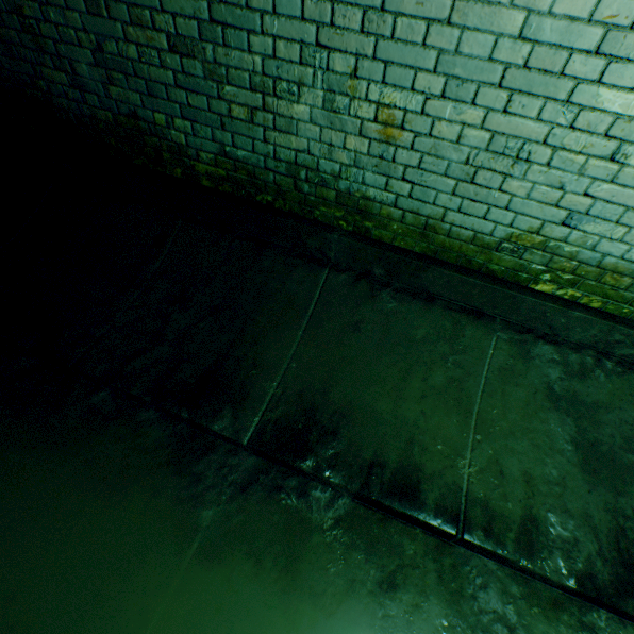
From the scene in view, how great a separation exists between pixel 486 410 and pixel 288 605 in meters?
1.55

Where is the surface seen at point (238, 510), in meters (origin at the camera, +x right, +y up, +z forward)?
(-0.42, -1.05, 1.86)

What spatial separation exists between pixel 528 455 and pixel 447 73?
84.9 inches

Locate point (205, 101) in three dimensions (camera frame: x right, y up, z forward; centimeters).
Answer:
(-71, 139, 221)

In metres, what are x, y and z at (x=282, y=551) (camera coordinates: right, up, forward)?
(-0.18, -1.21, 1.75)

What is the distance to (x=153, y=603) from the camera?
1.58 m

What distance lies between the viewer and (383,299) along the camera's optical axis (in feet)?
7.98

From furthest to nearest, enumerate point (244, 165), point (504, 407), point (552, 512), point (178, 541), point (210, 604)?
point (244, 165) > point (504, 407) > point (552, 512) > point (178, 541) > point (210, 604)

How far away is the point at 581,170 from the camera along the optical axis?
5.61ft

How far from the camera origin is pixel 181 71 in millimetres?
2140

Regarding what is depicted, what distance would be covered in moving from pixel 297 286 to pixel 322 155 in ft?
2.94

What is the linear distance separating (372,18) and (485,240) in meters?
1.34

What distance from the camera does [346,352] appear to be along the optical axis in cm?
234

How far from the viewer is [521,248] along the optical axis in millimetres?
2091

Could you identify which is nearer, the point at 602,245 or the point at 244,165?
the point at 602,245

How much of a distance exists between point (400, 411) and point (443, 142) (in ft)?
5.23

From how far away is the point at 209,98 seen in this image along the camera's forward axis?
2.19 m

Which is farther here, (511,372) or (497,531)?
(511,372)

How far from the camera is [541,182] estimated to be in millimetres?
1811

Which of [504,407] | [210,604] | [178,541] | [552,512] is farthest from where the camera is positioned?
[504,407]

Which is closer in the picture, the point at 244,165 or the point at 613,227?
the point at 613,227

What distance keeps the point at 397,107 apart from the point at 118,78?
75.0 inches

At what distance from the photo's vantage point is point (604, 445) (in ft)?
6.74
